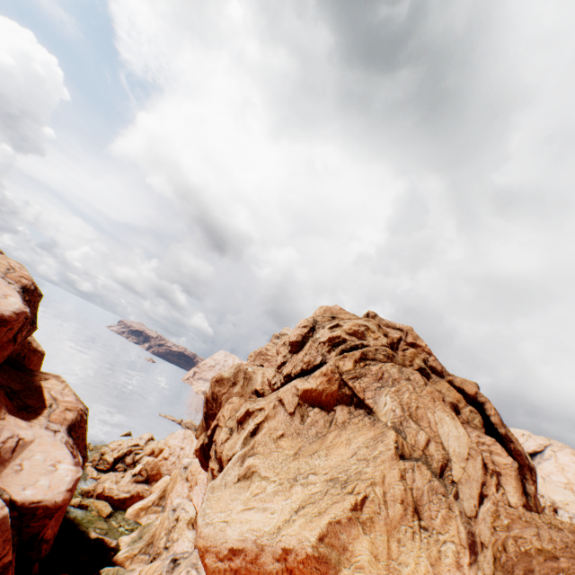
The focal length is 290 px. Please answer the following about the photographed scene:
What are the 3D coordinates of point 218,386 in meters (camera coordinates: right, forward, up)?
(-10.21, 42.72, -14.75)

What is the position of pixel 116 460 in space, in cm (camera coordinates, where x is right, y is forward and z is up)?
(-2962, 4975, -2993)

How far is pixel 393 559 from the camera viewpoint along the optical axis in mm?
16609

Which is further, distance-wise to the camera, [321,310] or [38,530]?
[321,310]

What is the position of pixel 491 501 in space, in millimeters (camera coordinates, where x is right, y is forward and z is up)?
(15507, 21812, -16257)

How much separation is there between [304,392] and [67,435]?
21.3 m

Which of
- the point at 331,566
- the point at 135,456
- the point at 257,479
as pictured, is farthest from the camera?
the point at 135,456

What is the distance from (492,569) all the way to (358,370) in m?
14.8

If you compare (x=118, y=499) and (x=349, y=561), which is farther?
(x=118, y=499)

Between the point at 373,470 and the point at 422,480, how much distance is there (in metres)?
3.79

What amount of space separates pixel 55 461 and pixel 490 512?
33.3 metres

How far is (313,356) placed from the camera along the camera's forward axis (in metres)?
28.0

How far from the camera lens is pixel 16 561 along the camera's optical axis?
68.0 ft

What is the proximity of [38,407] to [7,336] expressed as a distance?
7560 mm

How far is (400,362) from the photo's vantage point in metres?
31.0

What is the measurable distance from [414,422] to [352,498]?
8.76 metres

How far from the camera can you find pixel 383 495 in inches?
730

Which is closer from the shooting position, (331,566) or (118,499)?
(331,566)

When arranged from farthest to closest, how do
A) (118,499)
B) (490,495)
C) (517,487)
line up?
(118,499) > (517,487) > (490,495)

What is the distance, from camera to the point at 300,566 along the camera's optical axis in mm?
15445

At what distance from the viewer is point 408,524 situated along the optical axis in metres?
18.0

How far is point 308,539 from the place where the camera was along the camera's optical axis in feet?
52.2

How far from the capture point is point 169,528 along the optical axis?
101 ft
